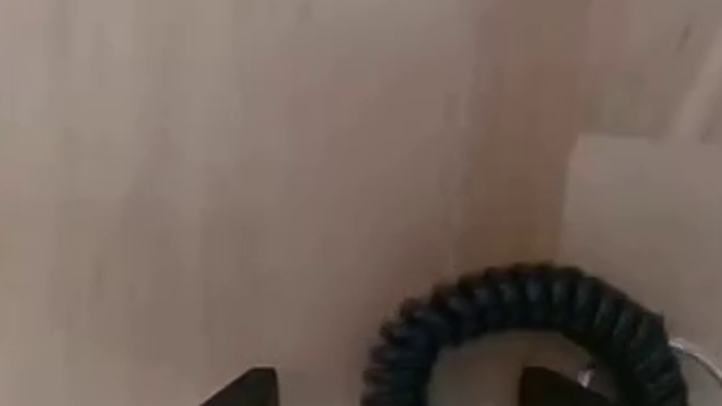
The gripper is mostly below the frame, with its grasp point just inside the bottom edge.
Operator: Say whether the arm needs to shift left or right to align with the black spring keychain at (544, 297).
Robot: With respect to the fingers, the black spring keychain at (544, 297) is located on the right.
